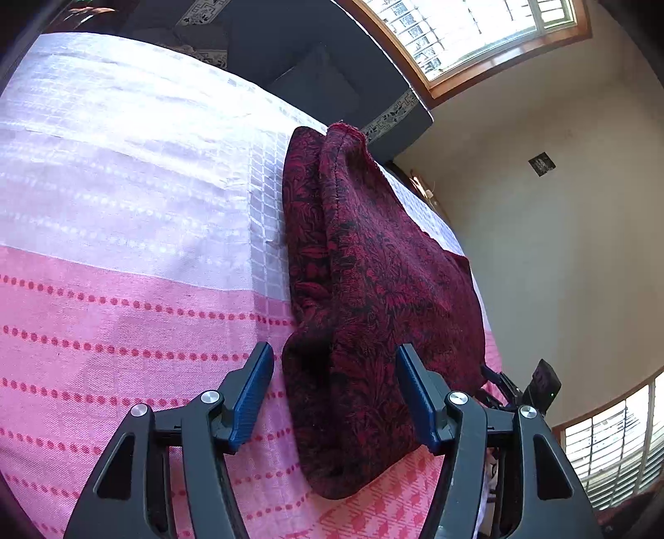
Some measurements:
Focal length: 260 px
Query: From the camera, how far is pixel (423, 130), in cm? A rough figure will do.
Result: 125
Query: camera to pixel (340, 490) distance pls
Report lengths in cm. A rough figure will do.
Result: 9
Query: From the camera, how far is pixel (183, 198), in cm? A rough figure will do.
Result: 11
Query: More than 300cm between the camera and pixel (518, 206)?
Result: no
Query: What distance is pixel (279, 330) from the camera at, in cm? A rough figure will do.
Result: 13
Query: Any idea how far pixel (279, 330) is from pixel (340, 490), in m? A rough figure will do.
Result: 0.09
